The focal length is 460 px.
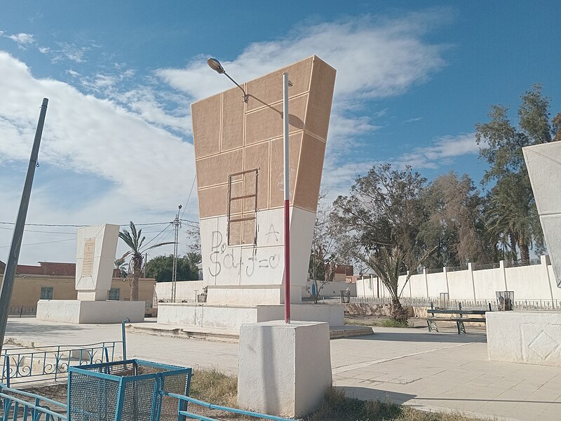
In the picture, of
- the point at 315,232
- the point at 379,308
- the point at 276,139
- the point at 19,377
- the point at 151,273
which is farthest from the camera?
the point at 151,273

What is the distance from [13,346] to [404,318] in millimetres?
15697

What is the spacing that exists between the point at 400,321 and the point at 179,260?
45579mm

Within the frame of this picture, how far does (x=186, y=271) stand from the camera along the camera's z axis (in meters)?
60.4

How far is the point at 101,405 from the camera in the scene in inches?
175

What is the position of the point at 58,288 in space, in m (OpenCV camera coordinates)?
(-19.23, 6.77, 40.00)

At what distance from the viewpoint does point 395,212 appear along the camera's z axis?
49.9 metres

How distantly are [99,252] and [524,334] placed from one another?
66.3 ft

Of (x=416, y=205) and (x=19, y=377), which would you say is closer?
(x=19, y=377)

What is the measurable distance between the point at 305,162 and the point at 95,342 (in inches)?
343

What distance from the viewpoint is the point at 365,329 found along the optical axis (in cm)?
1631

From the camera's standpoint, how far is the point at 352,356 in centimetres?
1065

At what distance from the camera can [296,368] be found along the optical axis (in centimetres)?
595

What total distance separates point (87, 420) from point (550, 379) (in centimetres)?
688

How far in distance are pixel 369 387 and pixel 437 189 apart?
4288 centimetres

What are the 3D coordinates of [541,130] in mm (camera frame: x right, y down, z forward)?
(21160, -6447, 37406)

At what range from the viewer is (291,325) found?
6406mm

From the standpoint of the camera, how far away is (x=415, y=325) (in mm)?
22844

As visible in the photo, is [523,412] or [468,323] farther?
[468,323]

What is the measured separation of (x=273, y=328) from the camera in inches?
246

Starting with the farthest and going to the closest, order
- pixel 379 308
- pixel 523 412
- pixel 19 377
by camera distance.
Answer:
pixel 379 308 > pixel 19 377 > pixel 523 412

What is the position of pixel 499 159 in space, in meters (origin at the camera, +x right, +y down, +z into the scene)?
(18.66, -4.33, 39.31)

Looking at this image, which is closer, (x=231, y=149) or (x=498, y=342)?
(x=498, y=342)
